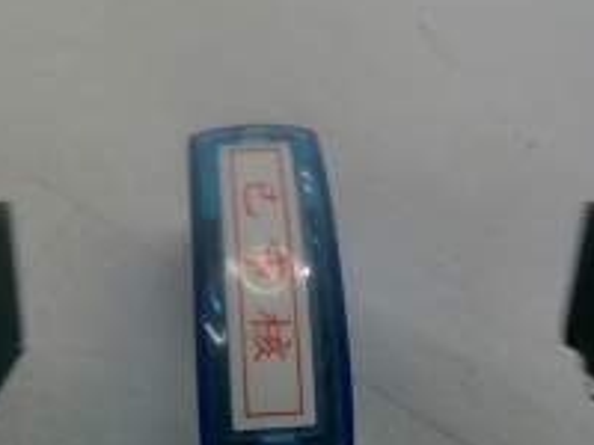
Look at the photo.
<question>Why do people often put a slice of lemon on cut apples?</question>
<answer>The acid in lemon juice slows the browning of the cut apple.</answer>
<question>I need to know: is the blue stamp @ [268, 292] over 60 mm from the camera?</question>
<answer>yes</answer>
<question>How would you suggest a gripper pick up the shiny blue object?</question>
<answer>Grip it gently by its two long sides, so the smooth plastic doesn't slip or crack.</answer>
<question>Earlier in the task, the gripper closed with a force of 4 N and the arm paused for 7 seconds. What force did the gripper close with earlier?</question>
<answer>The gripper closed with a force of 4 N.</answer>
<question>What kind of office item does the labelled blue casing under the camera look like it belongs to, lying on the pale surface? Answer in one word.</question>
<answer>Stamp</answer>
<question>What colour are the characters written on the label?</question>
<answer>Red</answer>
